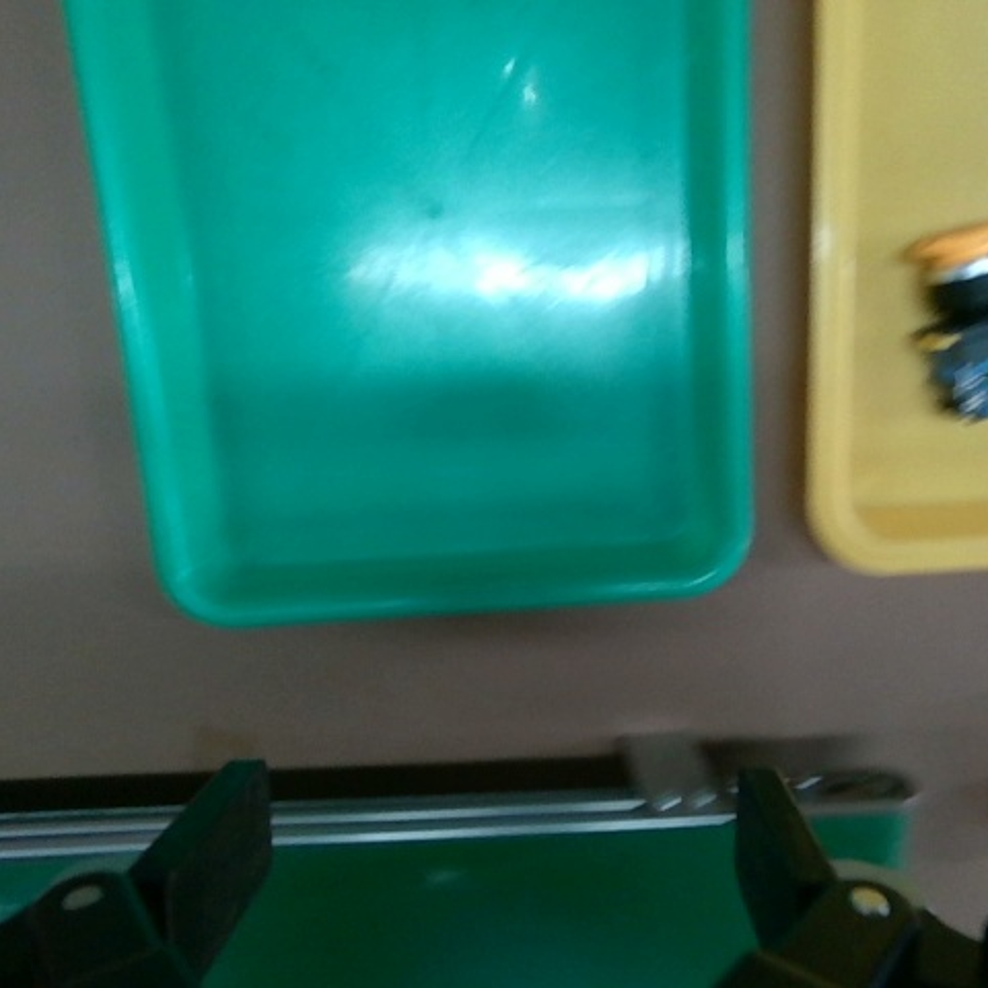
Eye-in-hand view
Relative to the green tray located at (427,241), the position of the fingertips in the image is lower.
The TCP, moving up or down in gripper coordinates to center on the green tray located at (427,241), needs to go 15 cm up.
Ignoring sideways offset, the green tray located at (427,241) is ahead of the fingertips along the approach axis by 19 cm.
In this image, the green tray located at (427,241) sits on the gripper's left.
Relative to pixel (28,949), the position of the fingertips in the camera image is higher.
